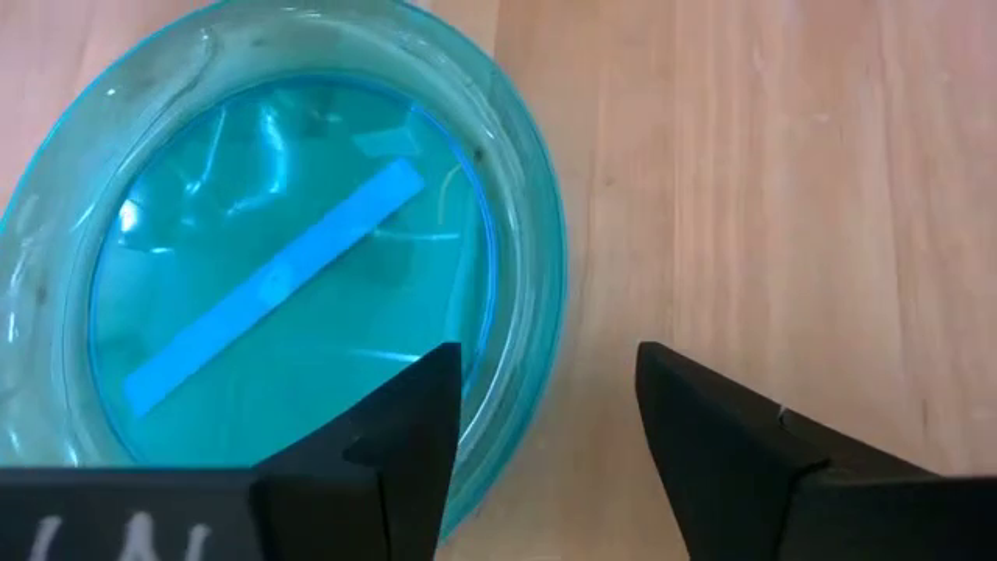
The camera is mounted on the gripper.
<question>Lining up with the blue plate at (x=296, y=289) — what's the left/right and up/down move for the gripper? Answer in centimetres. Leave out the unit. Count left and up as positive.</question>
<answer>6.1, 1.2</answer>
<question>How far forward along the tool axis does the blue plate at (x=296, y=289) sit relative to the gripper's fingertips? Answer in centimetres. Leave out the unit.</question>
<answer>2.0</answer>
